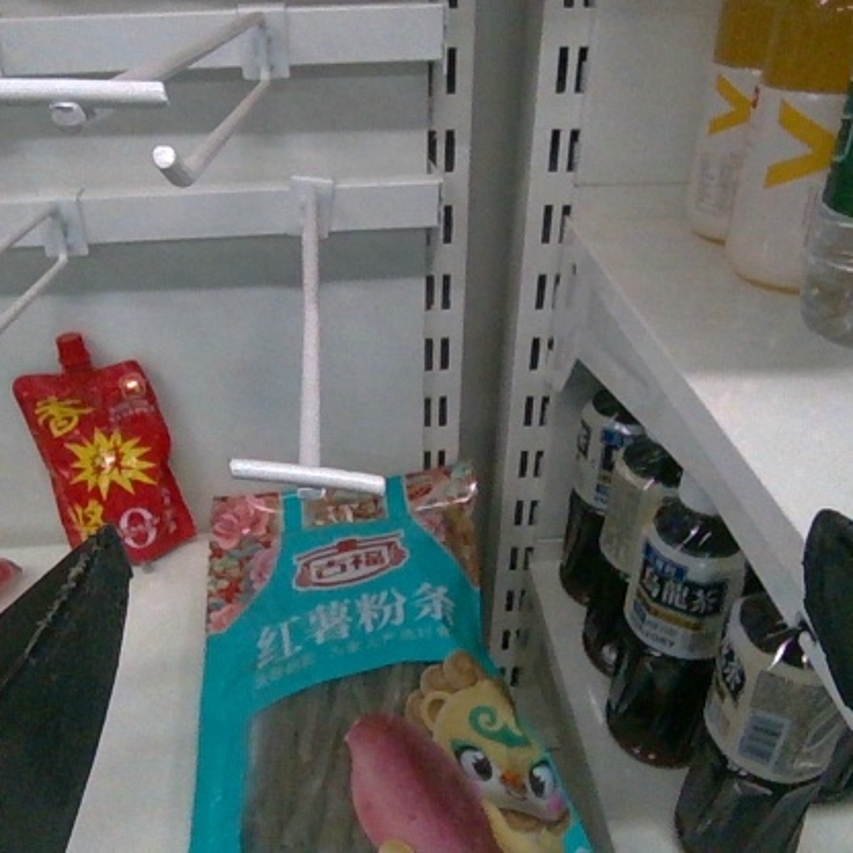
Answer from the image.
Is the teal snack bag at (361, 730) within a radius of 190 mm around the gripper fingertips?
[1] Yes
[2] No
2
